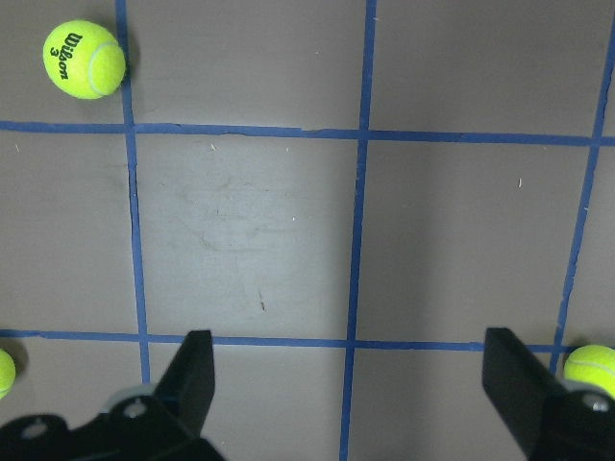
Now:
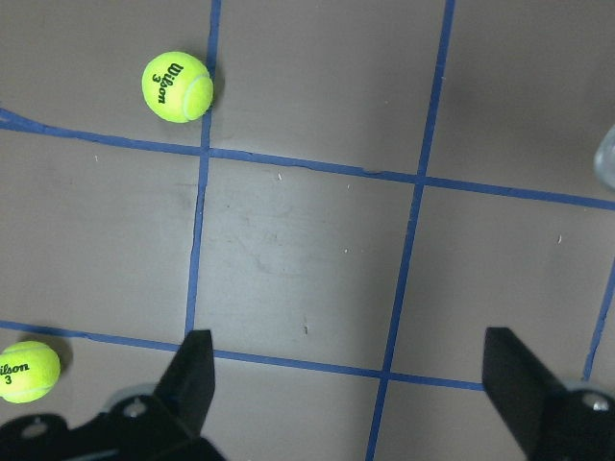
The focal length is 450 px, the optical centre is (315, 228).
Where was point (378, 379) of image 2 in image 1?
[343, 349]
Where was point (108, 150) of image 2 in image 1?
[27, 137]
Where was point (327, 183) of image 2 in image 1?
[264, 149]
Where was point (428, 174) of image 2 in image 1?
[371, 127]
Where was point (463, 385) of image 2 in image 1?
[434, 346]
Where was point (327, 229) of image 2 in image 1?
[270, 197]
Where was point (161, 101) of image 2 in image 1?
[64, 76]
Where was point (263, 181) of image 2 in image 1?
[196, 153]
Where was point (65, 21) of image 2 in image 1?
out of view
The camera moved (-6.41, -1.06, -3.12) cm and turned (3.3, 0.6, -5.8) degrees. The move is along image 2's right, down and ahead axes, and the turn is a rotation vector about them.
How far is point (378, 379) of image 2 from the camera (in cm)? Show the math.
Same point in image 1: (343, 349)
Lens distortion: small
Without the rotation = (343, 349) rotated by (-3.3, -0.6, 5.8) degrees = (325, 379)
Shift in x = 325 - 378 = -53 px
Pixels from centre = 325 - 315 = 10 px
Depth = (focal length × move right - pixels from centre × move ahead) / shift = (450 × (-6.41) - 10 × (-3.12)) / (-53) = (-2884.5 - (-31.2)) / (-53) = -2853.3 / (-53) = 53.8 cm
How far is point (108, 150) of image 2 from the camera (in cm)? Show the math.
Same point in image 1: (27, 137)
Lens distortion: small
Without the rotation = (27, 137) rotated by (-3.3, -0.6, 5.8) degrees = (33, 135)
Shift in x = 33 - 108 = -75 px
Pixels from centre = 33 - 315 = -282 px
Depth = (focal length × move right - pixels from centre × move ahead) / shift = (450 × (-6.41) - (-282) × (-3.12)) / (-75) = (-2884.5 - 879.84) / (-75) = -3764.34 / (-75) = 50.2 cm
